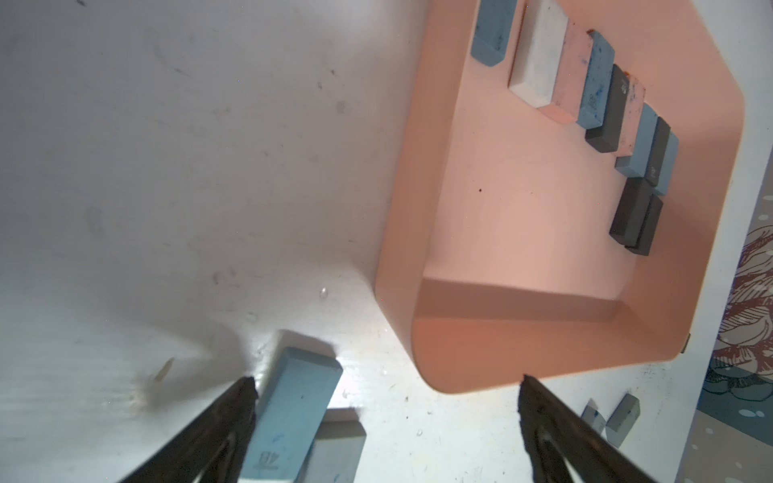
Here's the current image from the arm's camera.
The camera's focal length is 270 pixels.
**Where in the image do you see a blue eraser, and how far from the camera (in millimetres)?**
292,410, 106 millimeters

